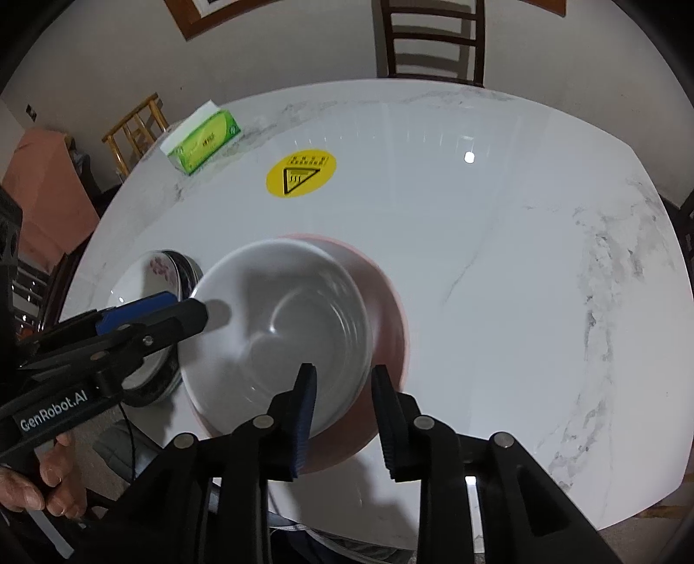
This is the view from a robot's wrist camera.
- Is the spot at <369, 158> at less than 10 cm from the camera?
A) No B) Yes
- A)
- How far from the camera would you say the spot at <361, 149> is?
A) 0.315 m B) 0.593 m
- A)
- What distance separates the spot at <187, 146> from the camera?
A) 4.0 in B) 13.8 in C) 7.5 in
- B)
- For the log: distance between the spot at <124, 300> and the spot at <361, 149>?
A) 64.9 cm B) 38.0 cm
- B)
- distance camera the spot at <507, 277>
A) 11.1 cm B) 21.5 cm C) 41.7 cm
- B)
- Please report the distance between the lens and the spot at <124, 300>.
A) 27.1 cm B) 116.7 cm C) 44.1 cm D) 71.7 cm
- A)
